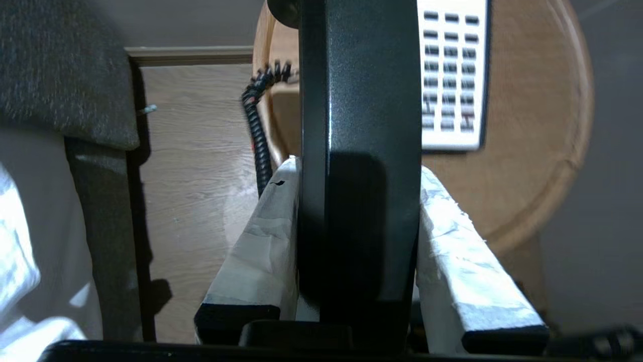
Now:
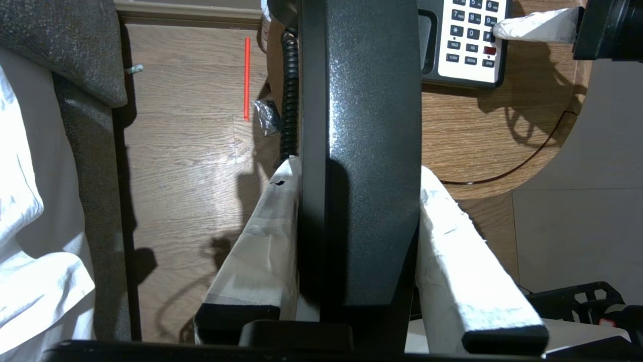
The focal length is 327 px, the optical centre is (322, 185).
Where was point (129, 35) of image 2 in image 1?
[144, 78]
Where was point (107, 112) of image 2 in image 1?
[120, 156]
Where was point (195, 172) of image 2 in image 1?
[206, 204]
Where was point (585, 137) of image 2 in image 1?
[610, 159]
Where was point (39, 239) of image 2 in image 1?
[43, 300]
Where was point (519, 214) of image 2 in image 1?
[542, 237]
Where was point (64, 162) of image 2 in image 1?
[71, 218]
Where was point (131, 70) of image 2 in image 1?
[145, 110]
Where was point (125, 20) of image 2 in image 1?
[139, 64]
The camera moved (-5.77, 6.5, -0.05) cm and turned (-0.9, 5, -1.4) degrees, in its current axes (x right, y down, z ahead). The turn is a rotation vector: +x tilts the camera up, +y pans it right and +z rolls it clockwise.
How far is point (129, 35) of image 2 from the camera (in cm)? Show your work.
In image 1: (144, 78)
Lens distortion: small
Without the rotation = (144, 78) rotated by (0.9, -5, 1.4) degrees = (107, 61)
Disparity in y = 61 − 35 = 26 px
Pixels from centre = 61 − 185 = -124 px
Depth = (focal length × move down − pixels from centre × move ahead) ÷ disparity = (327 × 6.5 − (-124) × (-0.05)) ÷ 26 = (2125.5 − 6.2) ÷ 26 = 2119.3 ÷ 26 = 81.5 cm
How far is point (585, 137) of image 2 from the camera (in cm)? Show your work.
In image 1: (610, 159)
Lens distortion: small
Without the rotation = (610, 159) rotated by (0.9, -5, 1.4) degrees = (564, 162)
Disparity in y = 162 − 137 = 25 px
Pixels from centre = 162 − 185 = -23 px
Depth = (focal length × move down − pixels from centre × move ahead) ÷ disparity = (327 × 6.5 − (-23) × (-0.05)) ÷ 25 = (2125.5 − 1.15) ÷ 25 = 2124.35 ÷ 25 = 85.0 cm
